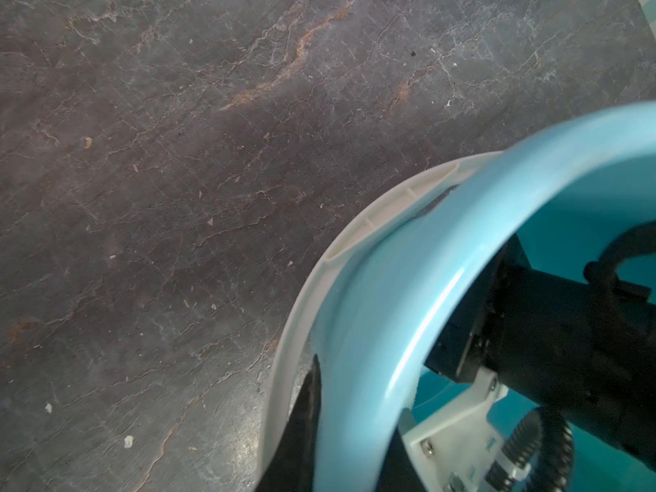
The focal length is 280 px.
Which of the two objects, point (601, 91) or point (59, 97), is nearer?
point (59, 97)

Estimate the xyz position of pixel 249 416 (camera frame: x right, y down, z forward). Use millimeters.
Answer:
(-65, 132, 234)

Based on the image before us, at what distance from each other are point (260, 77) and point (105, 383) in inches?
10.80

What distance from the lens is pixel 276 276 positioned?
0.813 ft

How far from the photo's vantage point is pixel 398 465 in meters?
0.058

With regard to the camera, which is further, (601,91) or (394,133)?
(601,91)

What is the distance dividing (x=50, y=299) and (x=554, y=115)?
0.539m

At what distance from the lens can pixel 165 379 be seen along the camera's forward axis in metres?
0.226

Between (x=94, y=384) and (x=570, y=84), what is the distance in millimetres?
585

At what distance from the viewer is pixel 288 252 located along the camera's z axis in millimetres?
251

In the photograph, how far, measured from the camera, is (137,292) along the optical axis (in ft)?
0.747

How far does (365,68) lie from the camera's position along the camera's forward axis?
11.17 inches

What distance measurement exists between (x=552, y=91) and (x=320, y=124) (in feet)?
1.000

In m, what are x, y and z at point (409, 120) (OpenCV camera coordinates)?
(0.087, -0.126, 0.287)

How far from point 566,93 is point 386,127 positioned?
0.259 metres

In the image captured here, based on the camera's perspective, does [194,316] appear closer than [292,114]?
Yes

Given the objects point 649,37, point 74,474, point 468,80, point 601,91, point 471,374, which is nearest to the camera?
point 471,374

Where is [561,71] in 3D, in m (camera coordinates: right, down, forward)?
(0.302, -0.211, 0.337)

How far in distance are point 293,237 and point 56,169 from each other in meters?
0.193

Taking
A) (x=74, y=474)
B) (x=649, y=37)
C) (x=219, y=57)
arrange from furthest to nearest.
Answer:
(x=649, y=37) → (x=219, y=57) → (x=74, y=474)

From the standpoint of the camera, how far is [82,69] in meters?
0.235

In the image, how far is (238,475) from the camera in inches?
8.99

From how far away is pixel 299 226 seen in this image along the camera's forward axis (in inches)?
10.05
